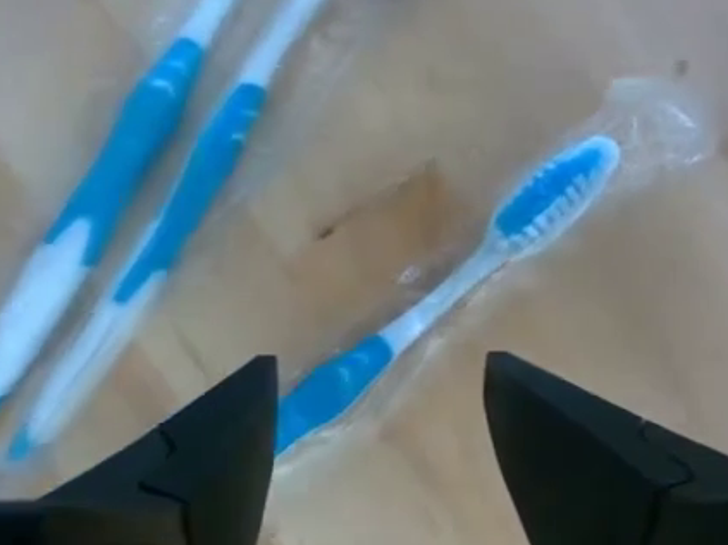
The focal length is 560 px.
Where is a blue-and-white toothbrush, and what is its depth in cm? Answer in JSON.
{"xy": [104, 337], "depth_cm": 14.3}
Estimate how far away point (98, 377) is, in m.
0.147
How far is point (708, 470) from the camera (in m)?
0.064
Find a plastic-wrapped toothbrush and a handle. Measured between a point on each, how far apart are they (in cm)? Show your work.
Plastic-wrapped toothbrush: pixel (649, 121), depth ≈ 12.0 cm
Handle: pixel (336, 384), depth ≈ 13.7 cm
Gap across the image ≈ 9.0 cm
Depth gap = 13.7 − 12.0 = 1.7 cm
Total distance = √(gap across the image² + depth gap²) = √(9.0² + 1.7²) = 9.2 cm
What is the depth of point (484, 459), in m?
0.138
